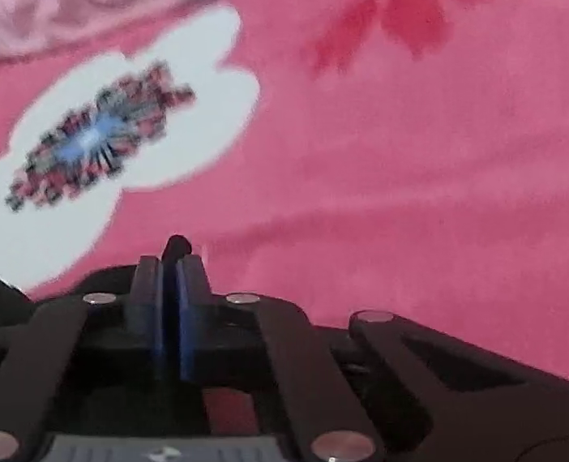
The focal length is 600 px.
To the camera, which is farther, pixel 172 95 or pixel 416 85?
pixel 172 95

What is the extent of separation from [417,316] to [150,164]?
18.2 cm

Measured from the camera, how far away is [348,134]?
0.260 meters

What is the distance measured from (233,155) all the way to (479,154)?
4.70 inches

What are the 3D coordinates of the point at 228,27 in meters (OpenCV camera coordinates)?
(-0.036, -0.136, 0.390)

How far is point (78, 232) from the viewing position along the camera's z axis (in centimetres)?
29.3

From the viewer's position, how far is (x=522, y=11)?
10.26 inches

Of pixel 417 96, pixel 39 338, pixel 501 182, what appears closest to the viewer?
pixel 39 338

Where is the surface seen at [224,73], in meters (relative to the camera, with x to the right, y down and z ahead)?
(-0.034, -0.093, 0.348)

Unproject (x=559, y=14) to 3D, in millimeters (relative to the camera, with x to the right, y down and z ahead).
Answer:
(131, -92, 247)

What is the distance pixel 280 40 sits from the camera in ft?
1.138

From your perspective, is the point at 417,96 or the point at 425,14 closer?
the point at 417,96

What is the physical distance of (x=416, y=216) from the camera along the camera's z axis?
209 mm

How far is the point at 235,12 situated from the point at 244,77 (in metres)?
0.092

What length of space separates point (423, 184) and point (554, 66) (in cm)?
7.9

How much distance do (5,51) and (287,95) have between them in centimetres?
40.3

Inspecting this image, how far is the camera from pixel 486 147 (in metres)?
0.217

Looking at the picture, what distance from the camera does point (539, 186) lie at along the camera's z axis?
7.59 inches

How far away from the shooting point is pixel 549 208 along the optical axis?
185mm

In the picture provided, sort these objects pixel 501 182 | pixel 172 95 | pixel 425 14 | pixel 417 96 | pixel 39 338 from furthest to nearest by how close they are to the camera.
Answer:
pixel 172 95 > pixel 425 14 > pixel 417 96 > pixel 501 182 > pixel 39 338

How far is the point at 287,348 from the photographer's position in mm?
84

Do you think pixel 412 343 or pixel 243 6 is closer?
pixel 412 343

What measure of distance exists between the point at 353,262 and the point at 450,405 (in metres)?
0.136
